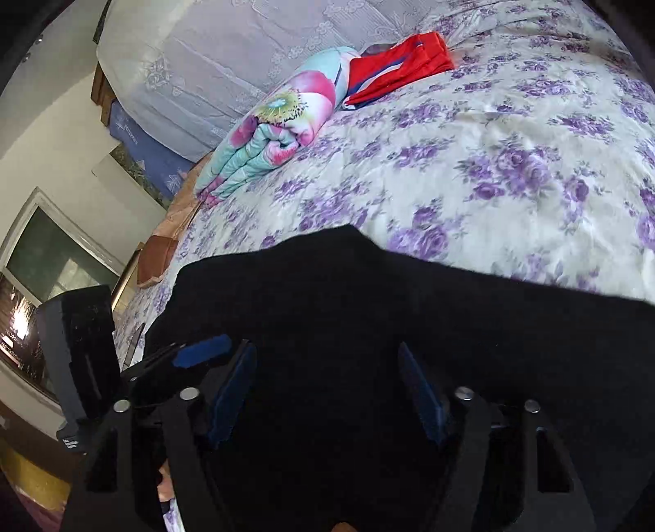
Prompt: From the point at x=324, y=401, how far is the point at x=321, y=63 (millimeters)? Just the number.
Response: 652

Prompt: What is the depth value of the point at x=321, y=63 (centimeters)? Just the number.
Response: 43.4

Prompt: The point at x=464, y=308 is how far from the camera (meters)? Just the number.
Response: 0.108

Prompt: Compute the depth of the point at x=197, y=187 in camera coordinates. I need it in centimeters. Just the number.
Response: 58.1

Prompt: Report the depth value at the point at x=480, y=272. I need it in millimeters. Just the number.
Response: 113

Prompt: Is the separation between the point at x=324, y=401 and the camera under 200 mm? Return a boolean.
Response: true

